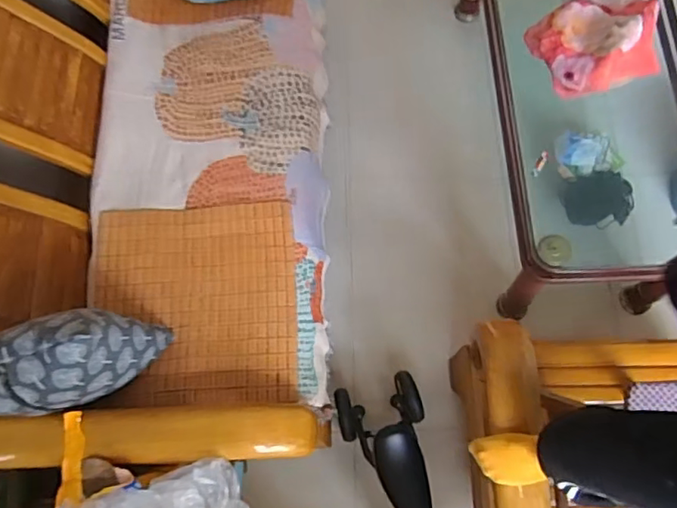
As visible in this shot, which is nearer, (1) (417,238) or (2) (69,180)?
(2) (69,180)

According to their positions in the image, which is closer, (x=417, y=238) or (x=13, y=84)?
(x=13, y=84)

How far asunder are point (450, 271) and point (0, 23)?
1.335m

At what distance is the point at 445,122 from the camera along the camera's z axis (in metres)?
2.041

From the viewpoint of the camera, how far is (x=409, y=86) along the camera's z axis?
2021 mm

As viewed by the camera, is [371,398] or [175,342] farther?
[371,398]

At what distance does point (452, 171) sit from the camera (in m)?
1.995

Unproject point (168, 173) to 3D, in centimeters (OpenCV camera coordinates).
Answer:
(-41.2, -19.3, 142.1)

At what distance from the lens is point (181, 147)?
1452 millimetres

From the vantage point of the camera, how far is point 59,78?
141.5cm

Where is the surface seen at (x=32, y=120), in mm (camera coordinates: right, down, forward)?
(-695, -300, 1340)

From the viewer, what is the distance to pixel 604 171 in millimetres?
1702

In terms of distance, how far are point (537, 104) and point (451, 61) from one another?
0.412m

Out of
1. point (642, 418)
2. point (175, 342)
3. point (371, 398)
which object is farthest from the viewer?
point (371, 398)

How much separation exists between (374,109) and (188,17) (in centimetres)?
66.9

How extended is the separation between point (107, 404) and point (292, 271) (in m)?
0.482

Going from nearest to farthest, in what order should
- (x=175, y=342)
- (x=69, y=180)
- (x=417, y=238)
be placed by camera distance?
(x=175, y=342) < (x=69, y=180) < (x=417, y=238)

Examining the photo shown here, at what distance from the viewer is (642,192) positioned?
1664 millimetres

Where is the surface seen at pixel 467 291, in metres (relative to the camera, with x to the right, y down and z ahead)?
(0.401, 0.120, 1.760)

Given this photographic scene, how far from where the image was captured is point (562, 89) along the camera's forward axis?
1.416 metres

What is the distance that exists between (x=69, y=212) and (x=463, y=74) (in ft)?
4.576

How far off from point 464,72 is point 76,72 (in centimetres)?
127.6

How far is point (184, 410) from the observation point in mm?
1100
